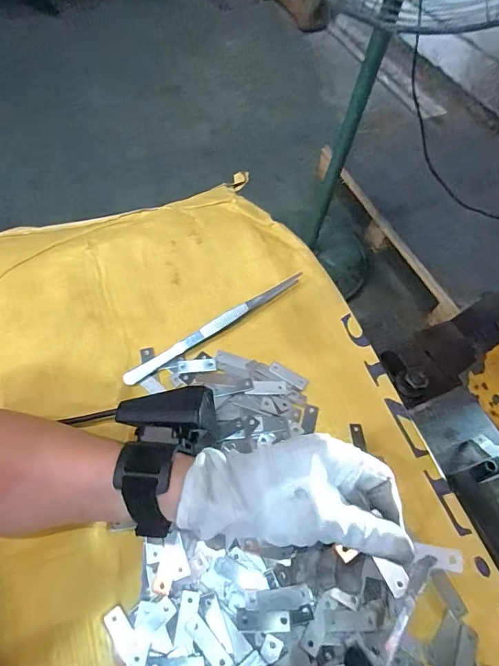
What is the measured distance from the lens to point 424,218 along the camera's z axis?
128.4 cm

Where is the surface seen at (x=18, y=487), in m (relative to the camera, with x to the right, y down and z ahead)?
(-0.147, 0.098, 0.251)

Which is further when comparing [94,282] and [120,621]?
[94,282]

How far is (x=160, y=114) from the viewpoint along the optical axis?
1594 mm

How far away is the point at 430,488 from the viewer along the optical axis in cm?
33.7

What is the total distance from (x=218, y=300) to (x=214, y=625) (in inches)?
10.10

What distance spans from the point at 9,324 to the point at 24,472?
0.557 feet

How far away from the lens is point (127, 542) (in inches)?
11.50

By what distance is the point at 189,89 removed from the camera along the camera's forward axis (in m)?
1.673

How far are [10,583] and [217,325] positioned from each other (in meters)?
0.247

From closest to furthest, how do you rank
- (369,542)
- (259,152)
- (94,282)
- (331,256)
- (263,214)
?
(369,542)
(94,282)
(263,214)
(331,256)
(259,152)

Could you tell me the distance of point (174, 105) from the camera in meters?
1.638

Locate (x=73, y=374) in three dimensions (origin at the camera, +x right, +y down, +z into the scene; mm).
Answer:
(-152, 35, 342)

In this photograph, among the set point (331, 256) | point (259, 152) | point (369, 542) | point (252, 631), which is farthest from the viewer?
point (259, 152)

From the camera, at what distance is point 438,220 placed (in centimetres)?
126.8

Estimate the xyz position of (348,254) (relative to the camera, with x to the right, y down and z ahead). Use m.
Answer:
(0.297, -0.248, 1.323)

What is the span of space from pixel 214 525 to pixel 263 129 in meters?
1.661

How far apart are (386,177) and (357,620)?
1.285 meters

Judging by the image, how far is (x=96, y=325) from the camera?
36.8cm

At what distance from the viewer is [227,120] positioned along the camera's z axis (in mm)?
1669

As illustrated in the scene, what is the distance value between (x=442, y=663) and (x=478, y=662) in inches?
1.07

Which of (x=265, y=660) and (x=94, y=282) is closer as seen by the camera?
(x=265, y=660)

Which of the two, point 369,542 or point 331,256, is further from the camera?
point 331,256
